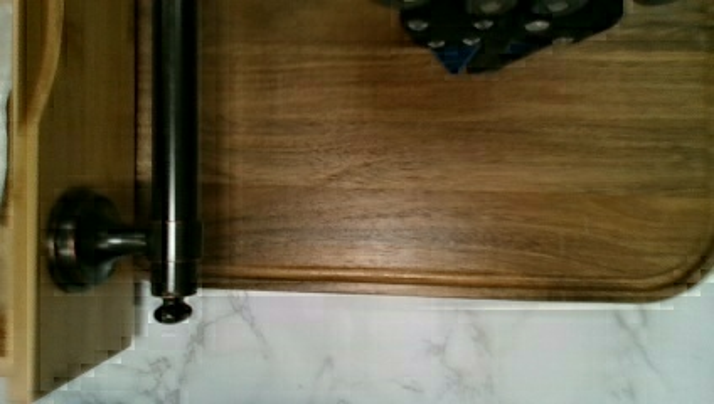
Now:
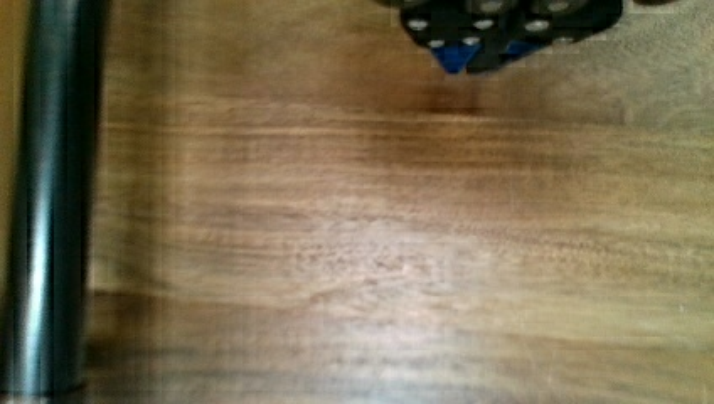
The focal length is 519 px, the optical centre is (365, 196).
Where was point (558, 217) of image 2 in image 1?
[487, 113]
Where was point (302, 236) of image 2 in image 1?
[318, 137]
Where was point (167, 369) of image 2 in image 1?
[235, 230]
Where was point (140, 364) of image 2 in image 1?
[218, 227]
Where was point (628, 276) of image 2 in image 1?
[534, 149]
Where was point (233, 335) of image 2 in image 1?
[277, 206]
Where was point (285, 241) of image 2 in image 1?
[307, 141]
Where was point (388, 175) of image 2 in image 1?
[373, 92]
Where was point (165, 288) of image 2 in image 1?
[228, 178]
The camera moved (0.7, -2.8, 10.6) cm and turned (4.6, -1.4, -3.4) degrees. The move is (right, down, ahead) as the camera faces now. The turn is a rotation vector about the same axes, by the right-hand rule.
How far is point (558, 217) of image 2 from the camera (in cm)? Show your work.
Same point in image 1: (487, 113)
Lens distortion: small
Corrected for the turn = (487, 113) rotated by (-4.6, 1.4, 3.4) degrees = (503, 163)
Parallax in x = 503 − 558 = -55 px
Pixels from centre = 503 − 365 = 138 px
Depth = (focal length × move right − pixels from centre × move ahead) / parallax = (519 × 0.7 − 138 × 10.6) / (-55) = (363.3 − 1462.8) / (-55) = -1099.5 / (-55) = 20.0 cm
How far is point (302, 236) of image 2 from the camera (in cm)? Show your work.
Same point in image 1: (318, 137)
Lens distortion: small
Corrected for the turn = (318, 137) rotated by (-4.6, 1.4, 3.4) degrees = (333, 177)
Parallax in y = 177 − 236 = -59 px
Pixels from centre = 177 − 196 = -19 px
Depth = (focal length × move down − pixels from centre × move ahead) / parallax = (519 × (-2.8) − (-19) × 10.6) / (-59) = (-1453.2 − (-201.4)) / (-59) = -1251.8 / (-59) = 21.2 cm
